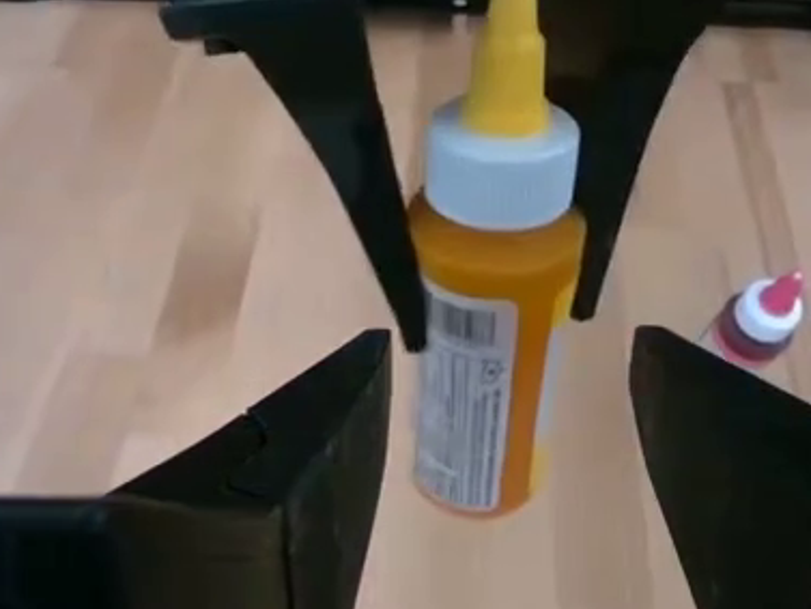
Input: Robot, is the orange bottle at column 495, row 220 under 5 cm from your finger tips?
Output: yes
